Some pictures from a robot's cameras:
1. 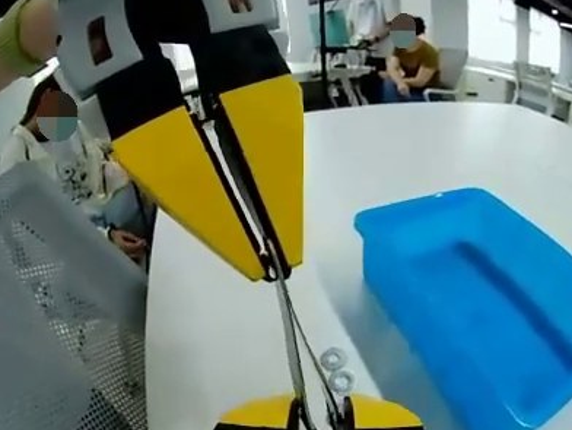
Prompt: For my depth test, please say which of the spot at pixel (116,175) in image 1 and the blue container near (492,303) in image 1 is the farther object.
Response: the spot at pixel (116,175) in image 1

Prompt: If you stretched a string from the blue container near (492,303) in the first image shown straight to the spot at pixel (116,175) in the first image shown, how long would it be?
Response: 106.4 centimeters

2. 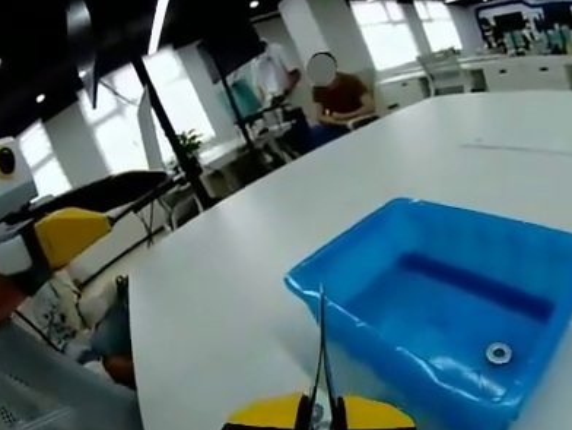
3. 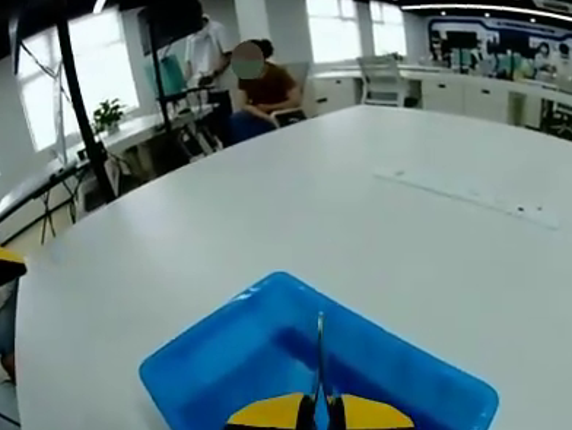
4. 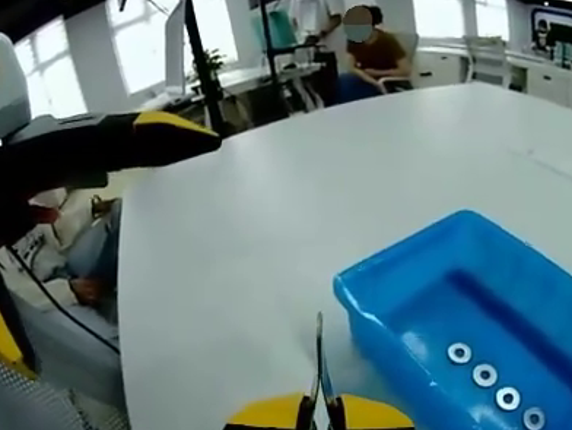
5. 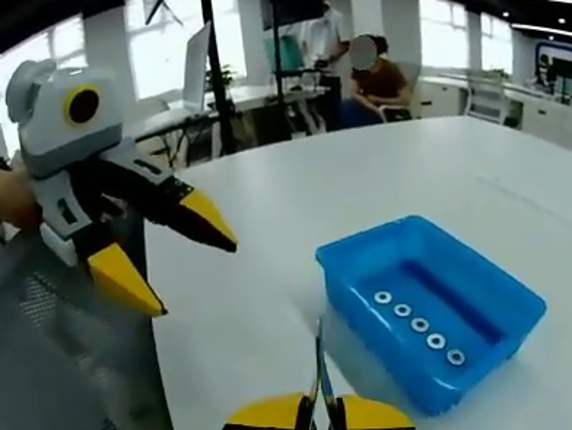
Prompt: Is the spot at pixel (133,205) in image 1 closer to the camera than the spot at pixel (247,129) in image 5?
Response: yes

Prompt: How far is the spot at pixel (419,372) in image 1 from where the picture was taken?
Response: 14.8 centimeters

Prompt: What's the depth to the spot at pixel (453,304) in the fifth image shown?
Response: 24.1 centimeters

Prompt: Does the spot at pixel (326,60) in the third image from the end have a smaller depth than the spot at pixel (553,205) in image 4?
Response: no

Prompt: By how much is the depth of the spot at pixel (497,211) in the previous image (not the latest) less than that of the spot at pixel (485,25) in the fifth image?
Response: 398.0 centimeters

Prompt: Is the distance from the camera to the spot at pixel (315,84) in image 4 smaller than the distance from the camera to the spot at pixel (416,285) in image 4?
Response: no

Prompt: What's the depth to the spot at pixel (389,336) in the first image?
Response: 17.4 centimeters

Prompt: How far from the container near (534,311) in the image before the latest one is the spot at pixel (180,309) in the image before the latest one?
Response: 27.5 centimeters

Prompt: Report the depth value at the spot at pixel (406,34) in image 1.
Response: 171.5 centimeters

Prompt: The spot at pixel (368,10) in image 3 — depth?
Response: 497.2 centimeters

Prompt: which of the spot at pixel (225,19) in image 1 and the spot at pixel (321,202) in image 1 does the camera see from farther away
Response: the spot at pixel (321,202) in image 1

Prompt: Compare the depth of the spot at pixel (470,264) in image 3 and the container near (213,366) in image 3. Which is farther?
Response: the spot at pixel (470,264) in image 3

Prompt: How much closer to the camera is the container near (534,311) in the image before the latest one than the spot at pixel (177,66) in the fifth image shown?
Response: 350.6 centimeters

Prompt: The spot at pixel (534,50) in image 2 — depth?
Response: 332.9 centimeters

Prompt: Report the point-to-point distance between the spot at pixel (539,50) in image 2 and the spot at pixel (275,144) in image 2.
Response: 487.3 centimeters

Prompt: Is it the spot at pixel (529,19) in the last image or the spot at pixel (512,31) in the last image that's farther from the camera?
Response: the spot at pixel (512,31) in the last image

